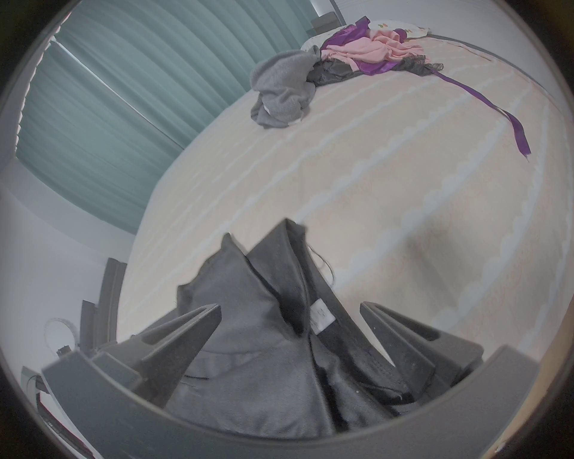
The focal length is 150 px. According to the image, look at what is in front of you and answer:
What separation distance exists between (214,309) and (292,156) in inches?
8.52

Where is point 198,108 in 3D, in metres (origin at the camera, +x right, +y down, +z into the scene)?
(-0.775, -1.063, 1.021)

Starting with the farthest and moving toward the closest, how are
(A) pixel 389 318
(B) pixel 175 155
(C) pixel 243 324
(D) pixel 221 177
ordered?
(B) pixel 175 155, (D) pixel 221 177, (C) pixel 243 324, (A) pixel 389 318

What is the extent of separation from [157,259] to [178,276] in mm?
200

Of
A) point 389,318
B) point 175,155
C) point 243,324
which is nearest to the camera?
point 389,318

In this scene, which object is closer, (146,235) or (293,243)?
(293,243)

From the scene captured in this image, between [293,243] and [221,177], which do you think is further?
[221,177]

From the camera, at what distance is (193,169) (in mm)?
498

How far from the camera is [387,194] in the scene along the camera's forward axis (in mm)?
129

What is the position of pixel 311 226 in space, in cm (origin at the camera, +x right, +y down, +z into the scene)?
(2.4, -0.3, 15.6)

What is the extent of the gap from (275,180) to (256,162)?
79 mm

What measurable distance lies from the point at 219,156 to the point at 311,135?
0.292 metres

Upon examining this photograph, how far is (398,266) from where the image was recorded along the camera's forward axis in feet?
0.339

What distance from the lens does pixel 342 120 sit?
203mm

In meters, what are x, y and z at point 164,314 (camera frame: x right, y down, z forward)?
(-0.249, 0.172, 0.238)

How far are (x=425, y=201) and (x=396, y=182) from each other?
3.3 cm

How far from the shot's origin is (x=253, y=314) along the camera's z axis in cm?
13.3

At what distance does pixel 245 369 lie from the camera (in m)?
0.114

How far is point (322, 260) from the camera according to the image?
137mm

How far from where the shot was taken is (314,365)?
3.64 inches

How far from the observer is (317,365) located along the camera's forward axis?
0.303 ft

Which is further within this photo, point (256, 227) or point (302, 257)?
point (256, 227)

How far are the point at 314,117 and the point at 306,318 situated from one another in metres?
0.303
